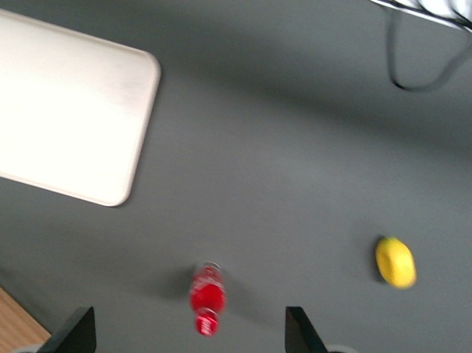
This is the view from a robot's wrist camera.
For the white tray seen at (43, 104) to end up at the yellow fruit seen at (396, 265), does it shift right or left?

right

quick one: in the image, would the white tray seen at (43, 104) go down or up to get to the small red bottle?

down

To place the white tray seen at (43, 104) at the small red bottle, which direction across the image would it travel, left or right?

right

